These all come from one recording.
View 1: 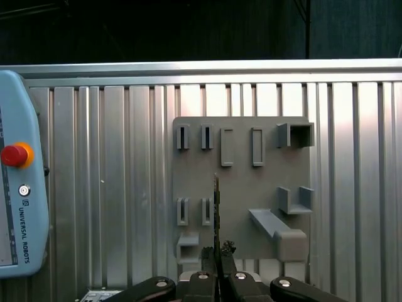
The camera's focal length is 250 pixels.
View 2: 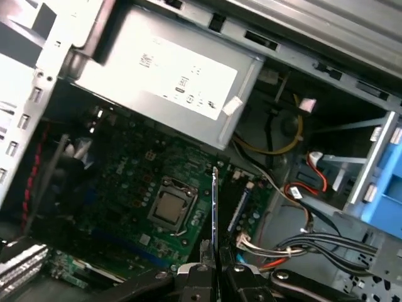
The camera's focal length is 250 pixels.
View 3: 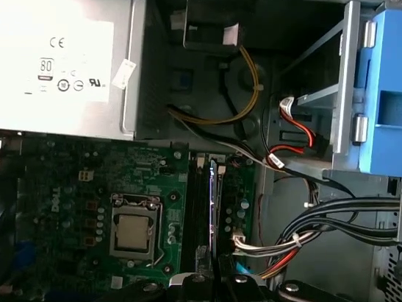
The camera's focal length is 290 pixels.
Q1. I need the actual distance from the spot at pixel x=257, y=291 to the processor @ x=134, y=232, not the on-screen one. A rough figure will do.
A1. 21 cm

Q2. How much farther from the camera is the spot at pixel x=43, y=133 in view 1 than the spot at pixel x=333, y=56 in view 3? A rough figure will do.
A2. 21 cm

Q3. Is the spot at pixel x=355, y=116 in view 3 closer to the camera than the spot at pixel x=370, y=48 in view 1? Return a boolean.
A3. true

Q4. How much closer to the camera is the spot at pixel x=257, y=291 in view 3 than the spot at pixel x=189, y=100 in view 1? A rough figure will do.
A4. 28 cm

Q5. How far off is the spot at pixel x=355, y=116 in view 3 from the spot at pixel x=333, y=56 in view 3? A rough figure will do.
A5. 5 cm

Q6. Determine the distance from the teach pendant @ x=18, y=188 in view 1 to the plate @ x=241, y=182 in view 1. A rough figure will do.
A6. 32 cm

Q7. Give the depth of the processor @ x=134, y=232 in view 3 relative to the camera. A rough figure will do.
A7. 29 cm

